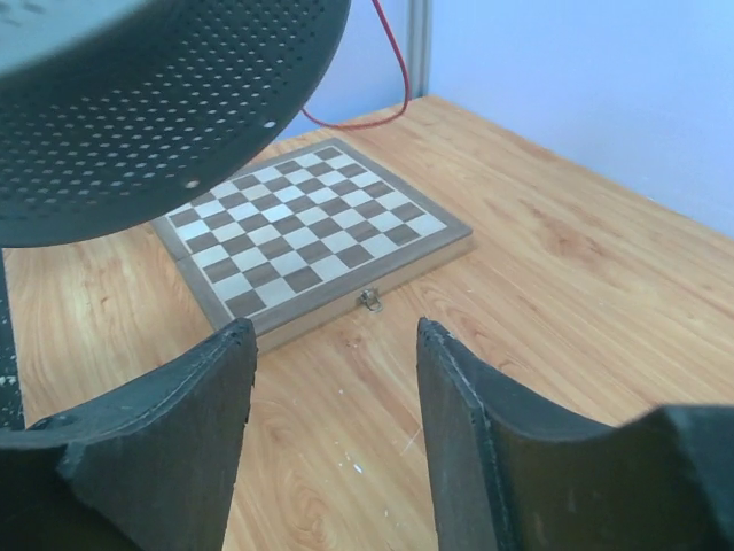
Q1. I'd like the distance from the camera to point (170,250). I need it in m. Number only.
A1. 0.525

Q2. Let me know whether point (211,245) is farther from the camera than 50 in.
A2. no

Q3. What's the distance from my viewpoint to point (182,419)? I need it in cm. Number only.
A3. 8.7

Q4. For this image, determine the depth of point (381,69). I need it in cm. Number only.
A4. 84.3

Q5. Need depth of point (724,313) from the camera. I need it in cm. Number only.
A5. 47.2

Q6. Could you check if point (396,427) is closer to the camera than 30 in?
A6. yes

